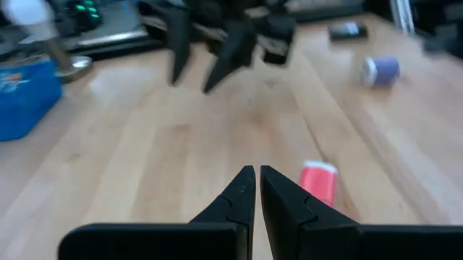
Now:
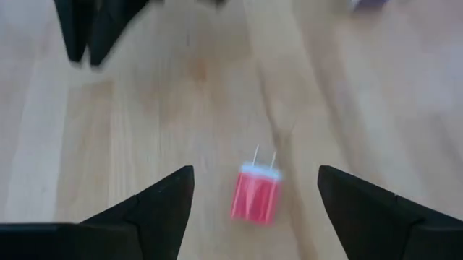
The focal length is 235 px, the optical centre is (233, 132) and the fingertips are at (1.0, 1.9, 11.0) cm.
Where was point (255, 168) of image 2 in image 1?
[315, 163]
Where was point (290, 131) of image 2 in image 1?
[335, 155]
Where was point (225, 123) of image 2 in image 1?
[281, 151]
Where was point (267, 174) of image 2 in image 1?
[325, 166]
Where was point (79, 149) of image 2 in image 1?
[159, 166]
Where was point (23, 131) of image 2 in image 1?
[116, 153]
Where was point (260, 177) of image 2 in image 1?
[319, 167]
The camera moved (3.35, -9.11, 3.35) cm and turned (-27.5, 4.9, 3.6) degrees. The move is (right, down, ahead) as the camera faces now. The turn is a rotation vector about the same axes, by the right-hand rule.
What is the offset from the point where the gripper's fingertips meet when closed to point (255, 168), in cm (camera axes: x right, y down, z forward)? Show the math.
In image 1: (315, 163)
Lens distortion: small
Corrected for the turn = (315, 163) rotated by (27.5, -4.9, -3.6) degrees = (295, 42)
Disparity in y = 42 − 168 = -126 px
Pixels from centre = 42 − 132 = -90 px
Depth = (focal length × move down − pixels from centre × move ahead) ÷ disparity = (235 × (-9.11) − (-90) × 3.35) ÷ (-126) = (-2140.85 − (-301.5)) ÷ (-126) = -1839.35 ÷ (-126) = 14.6 cm
Right of the camera = (x − centre x) × depth ÷ focal length = (255 − 233) × 14.6 ÷ 235 = 1.4 cm
Down from the camera = (y − centre y) × depth ÷ focal length = (168 − 132) × 14.6 ÷ 235 = 2.2 cm
From the fingertips = (right, down, depth) − fingertips = (1.4, 2.2, 14.6) − (1.0, 1.9, 11.0) = (0.4, 0.3, 3.6) cm
Between the fingers? no
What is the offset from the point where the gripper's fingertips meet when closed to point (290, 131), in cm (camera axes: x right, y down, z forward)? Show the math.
In image 1: (335, 155)
Lens distortion: small
Corrected for the turn = (335, 155) rotated by (27.5, -4.9, -3.6) degrees = (316, 32)
Disparity in y = 32 − 131 = -99 px
Pixels from centre = 32 − 132 = -100 px
Depth = (focal length × move down − pixels from centre × move ahead) ÷ disparity = (235 × (-9.11) − (-100) × 3.35) ÷ (-99) = (-2140.85 − (-335)) ÷ (-99) = -1805.85 ÷ (-99) = 18.2 cm
Right of the camera = (x − centre x) × depth ÷ focal length = (290 − 233) × 18.2 ÷ 235 = 4.4 cm
Down from the camera = (y − centre y) × depth ÷ focal length = (131 − 132) × 18.2 ÷ 235 = -0.1 cm
From the fingertips = (right, down, depth) − fingertips = (4.4, -0.1, 18.2) − (1.0, 1.9, 11.0) = (3.4, -2.0, 7.2) cm
Between the fingers? no
